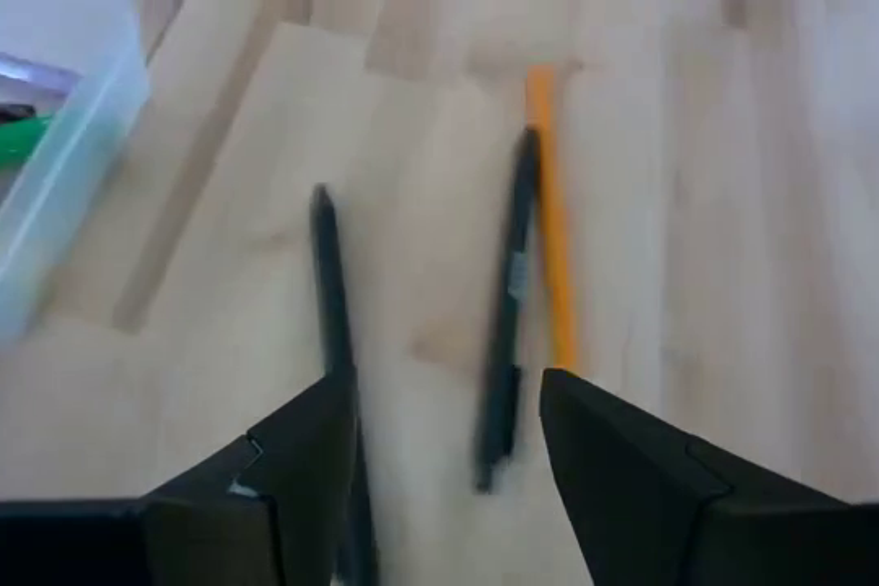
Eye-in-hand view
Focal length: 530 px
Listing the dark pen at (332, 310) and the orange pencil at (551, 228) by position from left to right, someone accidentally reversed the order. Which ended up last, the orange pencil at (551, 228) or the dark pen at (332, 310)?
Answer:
The dark pen
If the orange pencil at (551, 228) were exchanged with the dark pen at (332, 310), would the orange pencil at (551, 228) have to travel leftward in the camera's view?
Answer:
Yes
